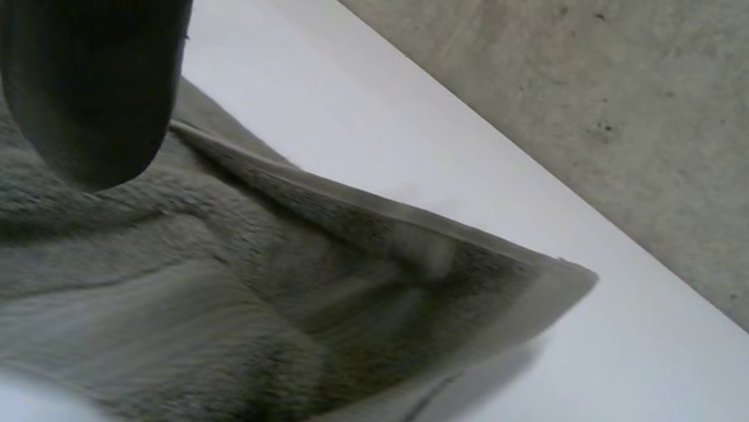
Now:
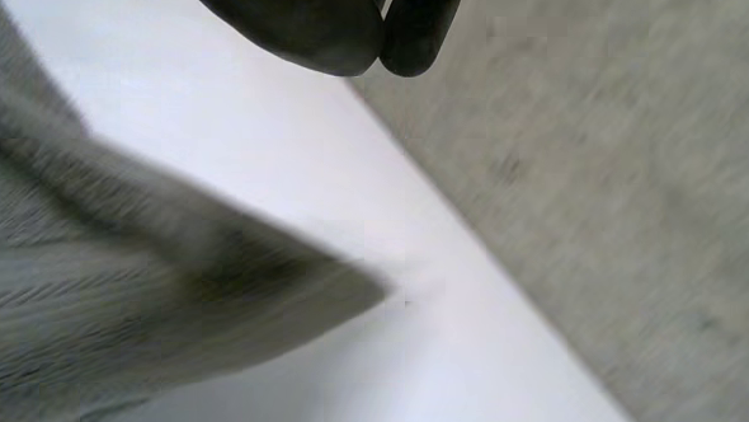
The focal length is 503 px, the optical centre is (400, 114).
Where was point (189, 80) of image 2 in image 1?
[320, 108]
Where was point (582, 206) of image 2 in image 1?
[678, 155]
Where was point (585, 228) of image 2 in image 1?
[685, 174]
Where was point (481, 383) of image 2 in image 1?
[622, 323]
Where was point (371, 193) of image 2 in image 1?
[487, 176]
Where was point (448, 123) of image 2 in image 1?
[537, 100]
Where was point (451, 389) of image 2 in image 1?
[599, 331]
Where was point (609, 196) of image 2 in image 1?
[704, 142]
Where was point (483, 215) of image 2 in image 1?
[584, 177]
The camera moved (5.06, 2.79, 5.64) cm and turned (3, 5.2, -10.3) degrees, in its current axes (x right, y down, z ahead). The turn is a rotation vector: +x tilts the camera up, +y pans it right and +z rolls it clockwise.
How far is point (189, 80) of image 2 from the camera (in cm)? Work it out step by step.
In image 1: (320, 108)
Lens distortion: small
Without the rotation = (320, 108) rotated by (-3, -5.2, 10.3) degrees = (273, 116)
Shift in x = 273 - 189 = 84 px
Pixels from centre = 273 - 400 = -127 px
Depth = (focal length * move right - pixels from centre * move ahead) / shift = (503 * 5.06 - (-127) * 5.64) / 84 = (2545.18 - (-716.28)) / 84 = 3261.46 / 84 = 38.8 cm
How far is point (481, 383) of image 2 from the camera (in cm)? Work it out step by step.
In image 1: (622, 323)
Lens distortion: small
Without the rotation = (622, 323) rotated by (-3, -5.2, 10.3) degrees = (532, 380)
Shift in x = 532 - 481 = 51 px
Pixels from centre = 532 - 400 = 132 px
Depth = (focal length * move right - pixels from centre * move ahead) / shift = (503 * 5.06 - 132 * 5.64) / 51 = (2545.18 - 744.48) / 51 = 1800.7 / 51 = 35.3 cm
